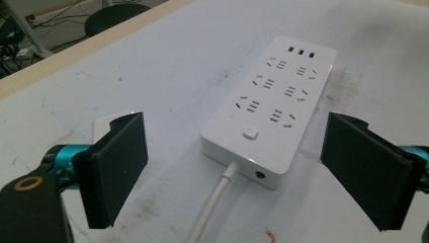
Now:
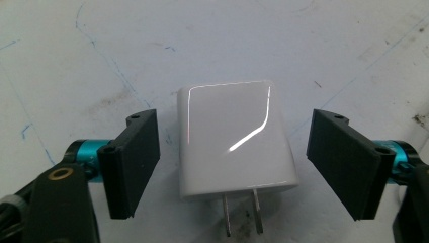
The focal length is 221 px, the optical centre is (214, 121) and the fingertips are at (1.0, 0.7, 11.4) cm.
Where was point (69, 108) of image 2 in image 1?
[39, 146]
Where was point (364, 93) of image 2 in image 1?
[193, 110]
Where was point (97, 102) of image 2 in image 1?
[55, 140]
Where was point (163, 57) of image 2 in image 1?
[91, 113]
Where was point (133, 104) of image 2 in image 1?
[75, 137]
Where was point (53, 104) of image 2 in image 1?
[30, 146]
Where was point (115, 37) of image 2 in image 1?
[65, 108]
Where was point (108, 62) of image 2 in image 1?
[61, 120]
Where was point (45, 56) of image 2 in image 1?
[24, 124]
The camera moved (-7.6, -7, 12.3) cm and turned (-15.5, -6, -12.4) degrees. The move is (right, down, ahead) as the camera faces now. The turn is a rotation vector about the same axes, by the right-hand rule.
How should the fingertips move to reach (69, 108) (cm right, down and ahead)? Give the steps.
In image 1: (39, 146)
Lens distortion: small
Corrected for the turn = (39, 146) rotated by (15.5, 6, 12.4) degrees = (75, 52)
Shift in y = 52 − 108 = -56 px
Pixels from centre = 52 − 121 = -69 px
Depth = (focal length × move down − pixels from centre × move ahead) / shift = (221 × (-7) − (-69) × 12.3) / (-56) = (-1547 − (-848.7)) / (-56) = -698.3 / (-56) = 12.5 cm
Right of the camera = (x − centre x) × depth / focal length = (69 − 214) × 12.5 / 221 = -8.2 cm
Down from the camera = (y − centre y) × depth / focal length = (108 − 121) × 12.5 / 221 = -0.7 cm
Offset = (right, down, depth) − fingertips = (-8.2, -0.7, 12.5) − (1.0, 0.7, 11.4) = (-9.2, -1.4, 1.1) cm
If I closed now, would that point be between the fingertips? no
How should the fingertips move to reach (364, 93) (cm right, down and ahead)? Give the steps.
In image 1: (193, 110)
Lens distortion: small
Corrected for the turn = (193, 110) rotated by (15.5, 6, 12.4) degrees = (225, 46)
Shift in x = 225 − 364 = -139 px
Pixels from centre = 225 − 214 = 11 px
Depth = (focal length × move right − pixels from centre × move ahead) / shift = (221 × (-7.6) − 11 × 12.3) / (-139) = (-1679.6 − 135.3) / (-139) = -1814.9 / (-139) = 13.1 cm
Right of the camera = (x − centre x) × depth / focal length = (364 − 214) × 13.1 / 221 = 8.9 cm
Down from the camera = (y − centre y) × depth / focal length = (93 − 121) × 13.1 / 221 = -1.7 cm
Offset = (right, down, depth) − fingertips = (8.9, -1.7, 13.1) − (1.0, 0.7, 11.4) = (7.9, -2.4, 1.7) cm
If I closed now, would that point be between the fingertips? no
